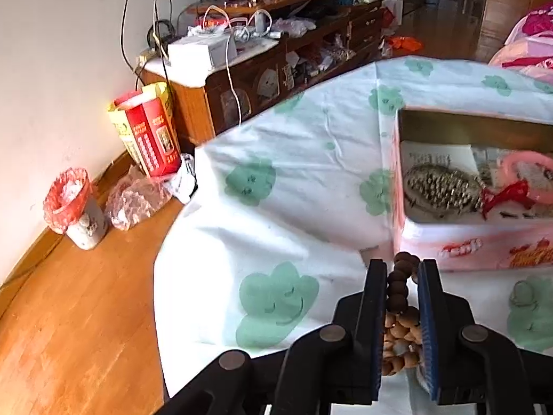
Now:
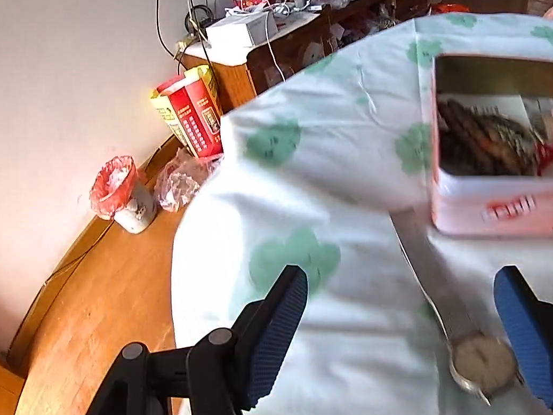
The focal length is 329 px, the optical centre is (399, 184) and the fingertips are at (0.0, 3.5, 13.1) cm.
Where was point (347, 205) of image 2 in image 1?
[321, 242]
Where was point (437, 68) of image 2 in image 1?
[399, 121]
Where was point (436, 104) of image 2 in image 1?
[399, 154]
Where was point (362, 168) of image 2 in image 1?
[332, 209]
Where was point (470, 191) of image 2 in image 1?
[428, 235]
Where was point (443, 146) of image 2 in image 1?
[405, 193]
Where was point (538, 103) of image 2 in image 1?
[486, 153]
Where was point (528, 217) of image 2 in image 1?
[475, 255]
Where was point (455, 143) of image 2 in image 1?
[412, 189]
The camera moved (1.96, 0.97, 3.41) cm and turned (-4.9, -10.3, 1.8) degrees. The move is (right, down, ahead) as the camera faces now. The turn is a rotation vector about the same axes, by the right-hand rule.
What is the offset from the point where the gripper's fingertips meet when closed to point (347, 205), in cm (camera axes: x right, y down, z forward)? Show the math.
Same point in image 1: (321, 242)
Lens distortion: small
Without the rotation = (321, 242) rotated by (4.9, 10.3, -1.8) degrees = (383, 214)
Parallax in x = 383 - 347 = 36 px
Pixels from centre = 383 - 399 = -16 px
Depth = (focal length * move right - pixels from centre * move ahead) / parallax = (329 * 1.96 - (-16) * 3.41) / 36 = (644.84 - (-54.56)) / 36 = 699.4 / 36 = 19.4 cm
Right of the camera = (x - centre x) * depth / focal length = (347 - 399) * 19.4 / 329 = -3.1 cm
Down from the camera = (y - centre y) * depth / focal length = (205 - 184) * 19.4 / 329 = 1.2 cm
From the fingertips = (right, down, depth) - fingertips = (-3.1, 1.2, 19.4) - (0.0, 3.5, 13.1) = (-3.1, -2.3, 6.3) cm
Between the fingers? no
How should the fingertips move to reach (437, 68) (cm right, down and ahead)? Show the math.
Same point in image 1: (399, 121)
Lens distortion: too large to triangulate
Depth ≈ 26.1 cm
Right of the camera ≈ 3.2 cm
Down from the camera ≈ -9.6 cm
From the fingertips = (right, down, depth) - fingertips = (3.2, -9.6, 26.1) - (0.0, 3.5, 13.1) = (3.2, -13.1, 13.0) cm
Between the fingers? no
